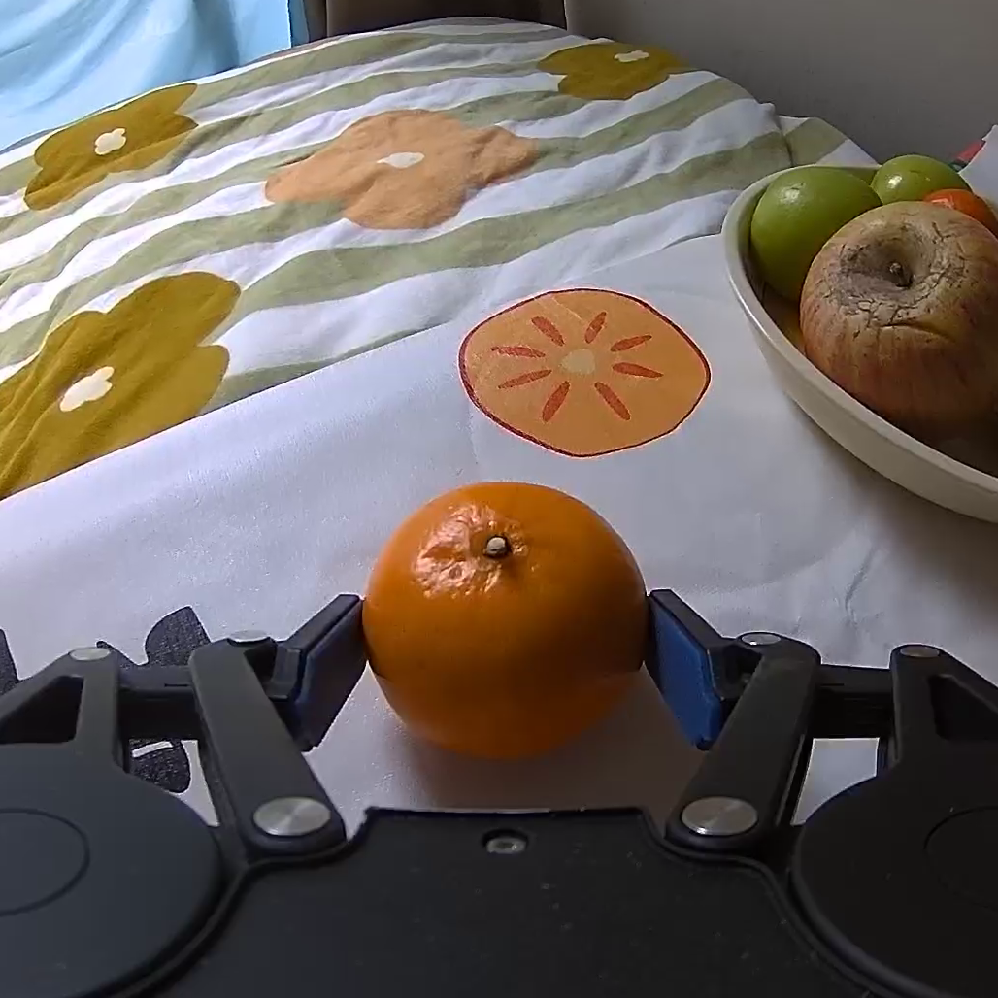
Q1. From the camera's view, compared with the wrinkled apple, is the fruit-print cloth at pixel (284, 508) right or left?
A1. Left

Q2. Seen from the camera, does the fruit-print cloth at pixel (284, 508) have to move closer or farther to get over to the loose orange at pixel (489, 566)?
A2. Closer

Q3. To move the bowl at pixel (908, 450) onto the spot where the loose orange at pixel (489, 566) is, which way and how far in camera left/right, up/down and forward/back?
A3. Left 10.9 centimeters, then down 2.0 centimeters, then back 4.1 centimeters

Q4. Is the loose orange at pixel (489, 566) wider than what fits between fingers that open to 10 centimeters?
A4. No

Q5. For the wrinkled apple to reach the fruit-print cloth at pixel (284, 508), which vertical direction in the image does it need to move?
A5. Down

